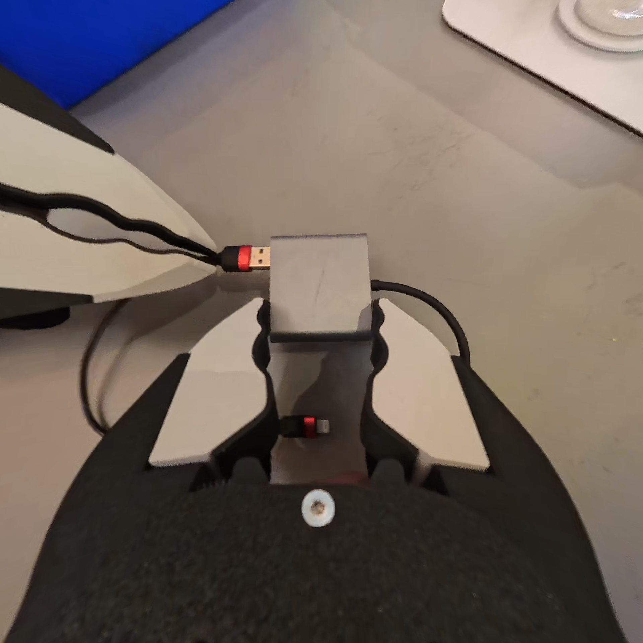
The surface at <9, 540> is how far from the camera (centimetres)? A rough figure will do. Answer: 14 cm
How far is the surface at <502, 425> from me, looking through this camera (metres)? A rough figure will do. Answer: 0.07 m
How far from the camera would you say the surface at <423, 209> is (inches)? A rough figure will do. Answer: 7 in
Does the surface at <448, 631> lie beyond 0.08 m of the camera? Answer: nope
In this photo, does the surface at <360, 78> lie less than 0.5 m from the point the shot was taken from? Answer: yep
